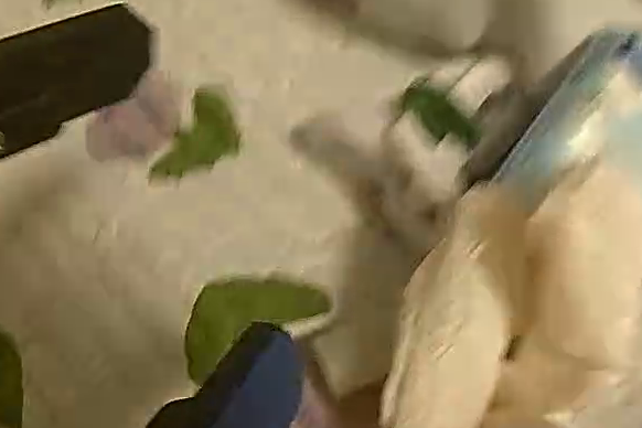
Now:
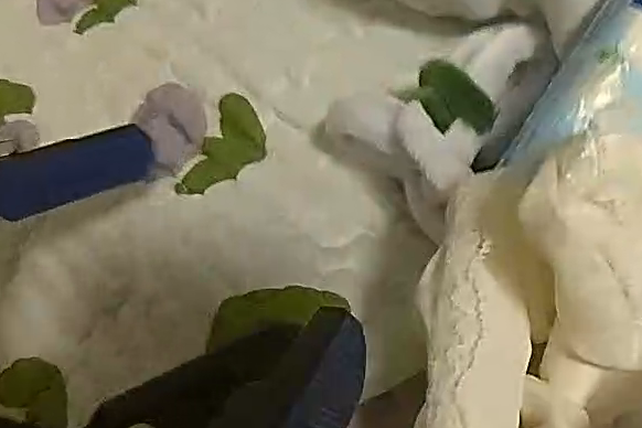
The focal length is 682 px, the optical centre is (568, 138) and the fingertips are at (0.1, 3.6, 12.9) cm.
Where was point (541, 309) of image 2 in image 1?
[522, 307]
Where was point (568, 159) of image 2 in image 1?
[574, 183]
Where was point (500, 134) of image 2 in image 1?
[484, 153]
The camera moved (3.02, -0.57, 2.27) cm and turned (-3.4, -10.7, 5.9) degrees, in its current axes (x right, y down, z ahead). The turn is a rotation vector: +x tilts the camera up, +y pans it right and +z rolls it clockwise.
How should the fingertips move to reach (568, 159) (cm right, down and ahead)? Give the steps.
Match in image 1: (574, 183)
Lens distortion: small
With the camera's turn undone = (574, 183) rotated by (3.4, 10.7, -5.9) degrees = (705, 135)
Disparity in x = 705 - 568 = 137 px
Pixels from centre = 705 - 568 = 137 px
Depth = (focal length × move right - pixels from centre × move ahead) / disparity = (682 × 3.02 - 137 × 2.27) / 137 = (2059.64 - 310.99) / 137 = 1748.65 / 137 = 12.8 cm
Right of the camera = (x - centre x) × depth / focal length = (568 - 568) × 12.8 / 682 = 0.0 cm
Down from the camera = (y - centre y) × depth / focal length = (159 - 138) × 12.8 / 682 = 0.4 cm
Offset = (right, down, depth) - fingertips = (0.0, 0.4, 12.8) - (0.1, 3.6, 12.9) = (-0.1, -3.2, -0.1) cm
Between the fingers? no
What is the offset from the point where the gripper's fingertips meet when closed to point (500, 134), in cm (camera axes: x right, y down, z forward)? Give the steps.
Match in image 1: (484, 153)
Lens distortion: small
With the camera's turn undone = (484, 153) rotated by (3.4, 10.7, -5.9) degrees = (612, 114)
Disparity in x = 612 - 500 = 112 px
Pixels from centre = 612 - 568 = 44 px
Depth = (focal length × move right - pixels from centre × move ahead) / disparity = (682 × 3.02 - 44 × 2.27) / 112 = (2059.64 - 99.88) / 112 = 1959.76 / 112 = 17.5 cm
Right of the camera = (x - centre x) × depth / focal length = (500 - 568) × 17.5 / 682 = -1.7 cm
Down from the camera = (y - centre y) × depth / focal length = (134 - 138) × 17.5 / 682 = -0.1 cm
Offset = (right, down, depth) - fingertips = (-1.7, -0.1, 17.5) - (0.1, 3.6, 12.9) = (-1.8, -3.7, 4.6) cm
Between the fingers? no
